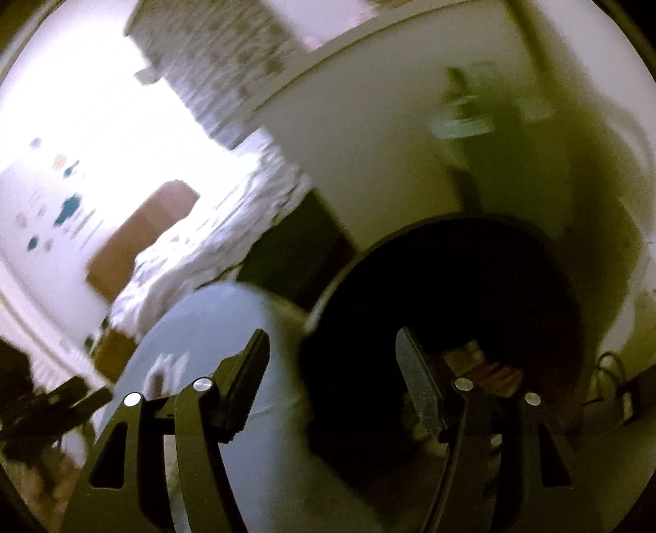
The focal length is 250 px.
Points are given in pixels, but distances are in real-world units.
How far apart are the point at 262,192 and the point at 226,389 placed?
37.76 inches

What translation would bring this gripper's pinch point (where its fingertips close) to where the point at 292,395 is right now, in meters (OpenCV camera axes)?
(-0.026, 0.043, 0.022)

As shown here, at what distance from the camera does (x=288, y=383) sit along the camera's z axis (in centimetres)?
16.0

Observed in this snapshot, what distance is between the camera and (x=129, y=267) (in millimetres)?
1936

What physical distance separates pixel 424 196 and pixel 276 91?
1.257ft

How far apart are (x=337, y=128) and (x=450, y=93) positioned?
0.24 metres

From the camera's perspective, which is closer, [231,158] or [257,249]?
[257,249]

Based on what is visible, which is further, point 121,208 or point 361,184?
point 121,208

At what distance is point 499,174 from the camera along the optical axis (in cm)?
21.5

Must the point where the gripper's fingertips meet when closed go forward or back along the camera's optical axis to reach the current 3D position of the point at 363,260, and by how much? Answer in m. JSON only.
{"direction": "forward", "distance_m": 0.164}

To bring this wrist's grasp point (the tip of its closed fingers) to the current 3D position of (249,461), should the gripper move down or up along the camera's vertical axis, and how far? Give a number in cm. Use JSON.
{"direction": "down", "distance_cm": 8.3}

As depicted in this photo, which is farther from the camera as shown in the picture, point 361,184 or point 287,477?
point 361,184

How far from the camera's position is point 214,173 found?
7.615ft

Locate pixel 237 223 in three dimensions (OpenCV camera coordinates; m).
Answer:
(-0.320, -0.174, 0.824)

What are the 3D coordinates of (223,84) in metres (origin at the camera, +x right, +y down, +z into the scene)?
(-0.846, -1.499, 1.463)

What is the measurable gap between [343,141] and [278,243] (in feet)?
1.47

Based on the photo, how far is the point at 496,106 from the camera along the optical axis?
16.0 cm

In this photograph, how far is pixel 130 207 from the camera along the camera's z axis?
2051 mm

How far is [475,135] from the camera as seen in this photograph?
19.6 cm

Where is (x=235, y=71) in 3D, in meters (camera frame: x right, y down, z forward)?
(-0.708, -1.519, 1.360)

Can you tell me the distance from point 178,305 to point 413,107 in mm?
560

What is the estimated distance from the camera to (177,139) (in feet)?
6.61

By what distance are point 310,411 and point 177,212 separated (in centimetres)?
292.0

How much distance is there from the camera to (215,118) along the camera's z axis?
5.728 ft

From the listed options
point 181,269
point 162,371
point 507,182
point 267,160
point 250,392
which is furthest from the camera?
point 267,160

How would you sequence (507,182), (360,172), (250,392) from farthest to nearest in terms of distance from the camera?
(360,172) > (507,182) > (250,392)

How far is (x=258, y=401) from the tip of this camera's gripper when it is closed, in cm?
7.7
